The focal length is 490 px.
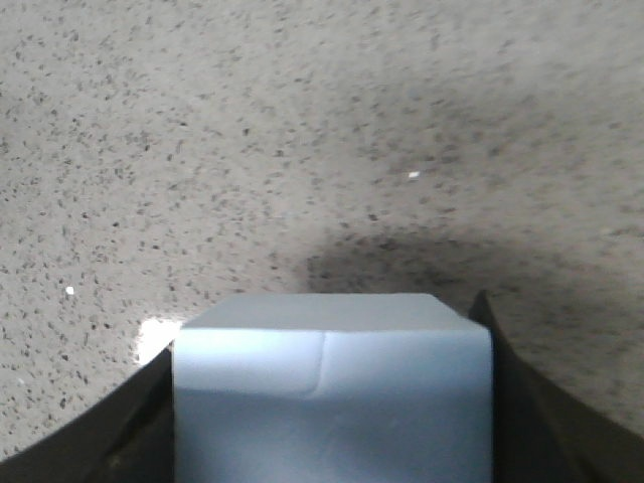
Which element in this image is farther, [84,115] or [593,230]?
[84,115]

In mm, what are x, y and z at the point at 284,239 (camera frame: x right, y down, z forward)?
(-14, 4, 194)

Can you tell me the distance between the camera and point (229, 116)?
0.657 feet

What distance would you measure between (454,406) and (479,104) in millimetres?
129

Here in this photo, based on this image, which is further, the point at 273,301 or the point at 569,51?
the point at 569,51

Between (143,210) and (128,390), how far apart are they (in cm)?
12.6

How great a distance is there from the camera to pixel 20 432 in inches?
7.93

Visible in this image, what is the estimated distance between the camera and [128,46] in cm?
20.7

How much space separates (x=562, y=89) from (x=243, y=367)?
0.160 metres

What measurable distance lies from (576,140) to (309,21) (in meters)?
0.112

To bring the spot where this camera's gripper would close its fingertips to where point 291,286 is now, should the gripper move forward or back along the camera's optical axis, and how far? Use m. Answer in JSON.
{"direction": "forward", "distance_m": 0.076}

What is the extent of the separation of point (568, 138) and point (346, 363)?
0.453 ft

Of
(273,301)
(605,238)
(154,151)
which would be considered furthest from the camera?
(154,151)

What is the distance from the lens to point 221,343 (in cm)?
9.8

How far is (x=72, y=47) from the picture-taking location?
0.687 feet

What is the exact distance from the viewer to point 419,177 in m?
0.191

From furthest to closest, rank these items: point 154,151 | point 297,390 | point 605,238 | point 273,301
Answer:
point 154,151 → point 605,238 → point 273,301 → point 297,390

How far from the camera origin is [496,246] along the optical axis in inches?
7.32

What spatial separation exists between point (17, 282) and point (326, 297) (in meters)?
0.142

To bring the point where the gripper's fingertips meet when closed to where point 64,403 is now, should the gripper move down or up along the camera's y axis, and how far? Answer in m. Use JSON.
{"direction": "down", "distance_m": 0.037}

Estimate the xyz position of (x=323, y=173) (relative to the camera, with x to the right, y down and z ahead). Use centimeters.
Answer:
(0.2, -2.2, 19.5)

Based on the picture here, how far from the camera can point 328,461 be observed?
97 millimetres

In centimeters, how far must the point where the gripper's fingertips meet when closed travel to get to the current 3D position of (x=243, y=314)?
2.4

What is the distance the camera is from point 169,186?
20.1cm

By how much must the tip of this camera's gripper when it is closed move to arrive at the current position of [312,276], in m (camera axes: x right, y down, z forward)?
(-0.005, -0.014, 0.076)

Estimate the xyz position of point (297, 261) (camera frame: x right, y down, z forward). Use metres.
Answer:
(-0.008, 0.012, 0.193)
